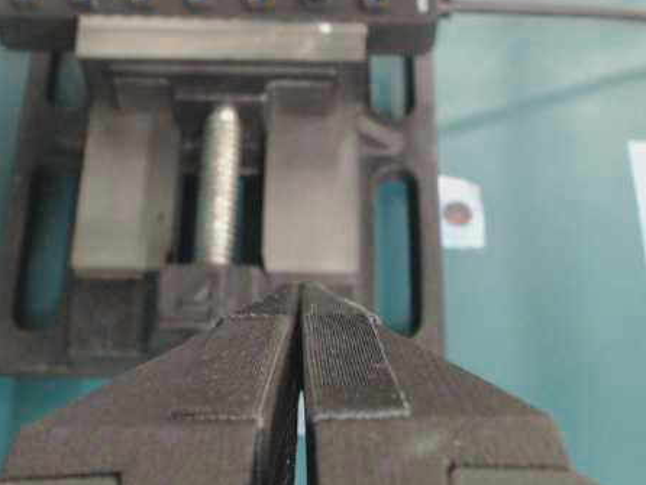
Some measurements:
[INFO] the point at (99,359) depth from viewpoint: 0.297 m.
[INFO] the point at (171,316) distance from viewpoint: 0.270 m.
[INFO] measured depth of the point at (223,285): 0.274 m.
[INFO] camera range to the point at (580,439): 0.312 m.
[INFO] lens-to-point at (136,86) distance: 0.318 m.
